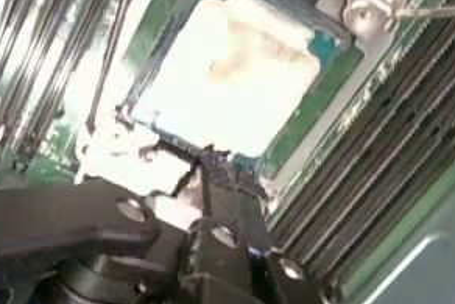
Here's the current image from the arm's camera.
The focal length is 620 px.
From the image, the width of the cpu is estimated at 43 millimetres.
